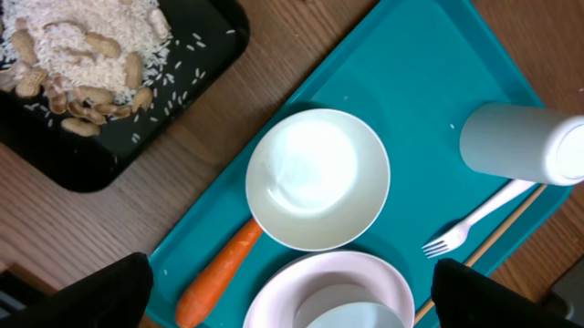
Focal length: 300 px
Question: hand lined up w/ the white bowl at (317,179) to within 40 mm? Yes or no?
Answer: No

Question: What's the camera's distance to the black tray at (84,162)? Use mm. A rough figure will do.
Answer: ~250 mm

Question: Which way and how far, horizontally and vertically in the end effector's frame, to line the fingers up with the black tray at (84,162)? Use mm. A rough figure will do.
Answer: Left: 177 mm and down: 36 mm

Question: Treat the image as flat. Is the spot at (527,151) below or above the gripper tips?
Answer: Above

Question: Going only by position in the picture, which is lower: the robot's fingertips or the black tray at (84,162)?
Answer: The robot's fingertips

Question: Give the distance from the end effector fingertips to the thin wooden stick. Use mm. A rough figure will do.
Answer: ~346 mm

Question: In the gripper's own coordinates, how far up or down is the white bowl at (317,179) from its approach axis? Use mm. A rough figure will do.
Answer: Down: 66 mm

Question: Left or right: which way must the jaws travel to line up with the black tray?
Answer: Left

